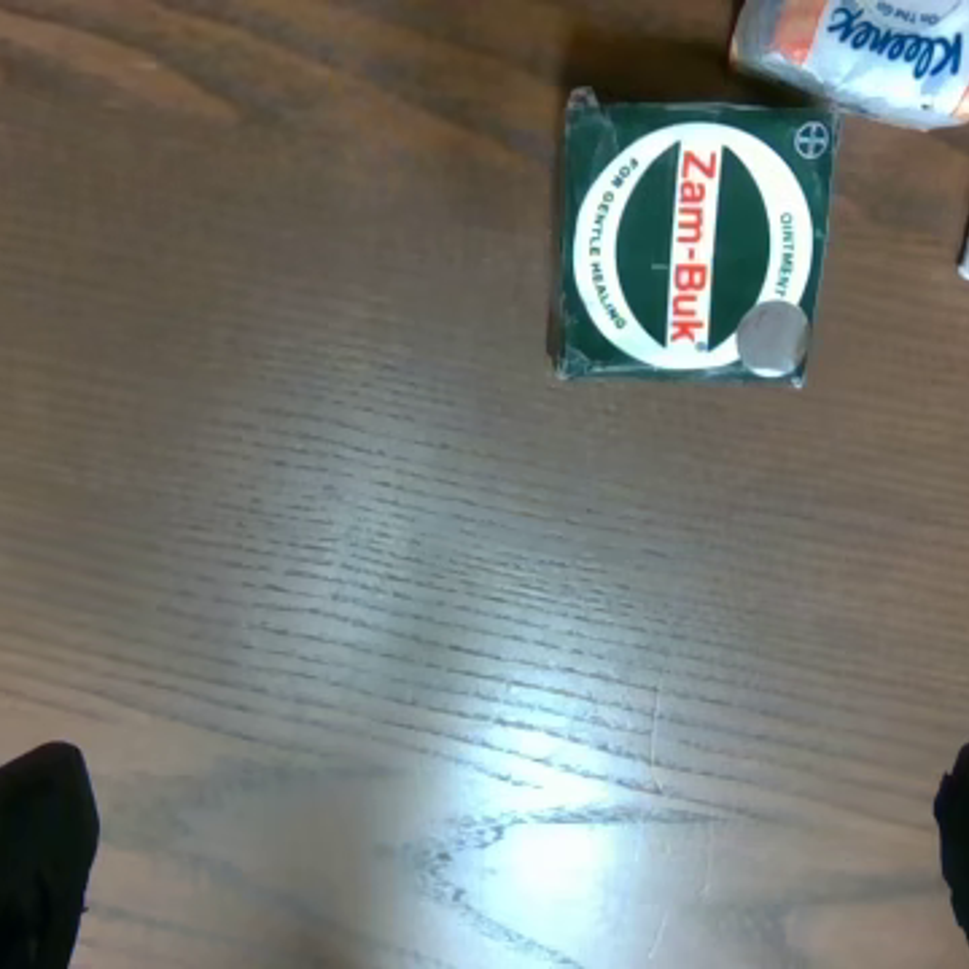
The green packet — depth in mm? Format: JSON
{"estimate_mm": 199}

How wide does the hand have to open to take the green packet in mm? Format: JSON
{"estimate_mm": 60}

